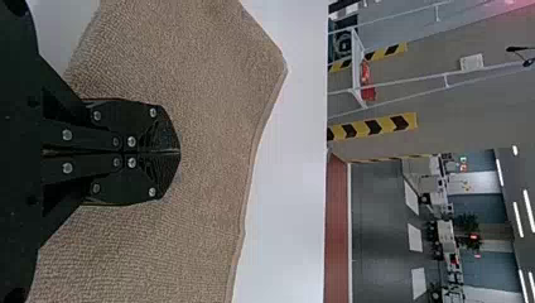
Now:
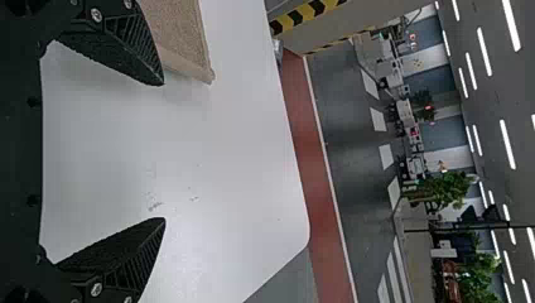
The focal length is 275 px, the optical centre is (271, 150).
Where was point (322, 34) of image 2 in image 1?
[372, 150]
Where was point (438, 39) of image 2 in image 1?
[491, 166]
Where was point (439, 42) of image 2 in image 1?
[492, 169]
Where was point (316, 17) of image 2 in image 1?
[370, 135]
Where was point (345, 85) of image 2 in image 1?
[385, 195]
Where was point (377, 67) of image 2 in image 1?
[421, 181]
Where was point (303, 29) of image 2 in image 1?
[354, 142]
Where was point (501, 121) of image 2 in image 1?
out of view
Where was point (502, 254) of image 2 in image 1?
out of view
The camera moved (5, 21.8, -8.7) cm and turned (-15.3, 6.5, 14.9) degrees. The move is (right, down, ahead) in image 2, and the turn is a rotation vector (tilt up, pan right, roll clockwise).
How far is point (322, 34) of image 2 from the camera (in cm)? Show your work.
In image 1: (372, 150)
Lens distortion: small
Corrected for the turn = (372, 150) rotated by (15.3, -6.5, -14.9) degrees = (329, 54)
Shift in y = 54 - 34 = 20 px
Pixels from centre = 54 - 150 = -96 px
Depth = (focal length * move down - pixels from centre * move ahead) / shift = (275 * 21.8 - (-96) * (-8.7)) / 20 = (5995 - 835.2) / 20 = 5159.8 / 20 = 258.0 cm
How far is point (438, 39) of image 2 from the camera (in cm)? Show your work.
In image 1: (491, 166)
Lens distortion: small
Corrected for the turn = (491, 166) rotated by (15.3, -6.5, -14.9) degrees = (440, 42)
Shift in y = 42 - 39 = 3 px, too small to triangulate
Depth by eye ~ 1208.4 cm
